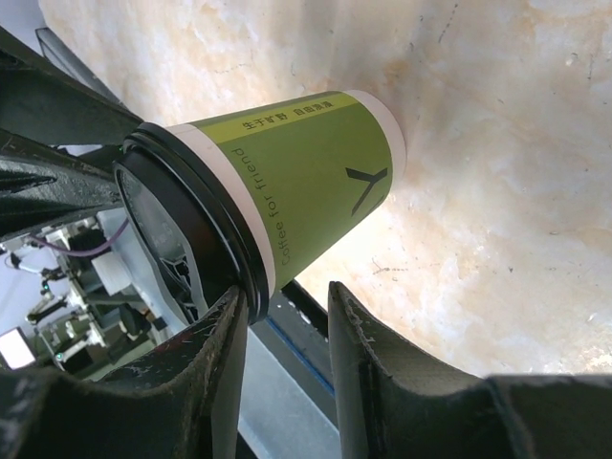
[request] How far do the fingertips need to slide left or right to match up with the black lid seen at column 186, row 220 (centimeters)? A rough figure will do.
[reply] 3 cm left
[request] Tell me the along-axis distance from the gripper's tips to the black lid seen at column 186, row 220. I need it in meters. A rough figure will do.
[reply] 0.01 m
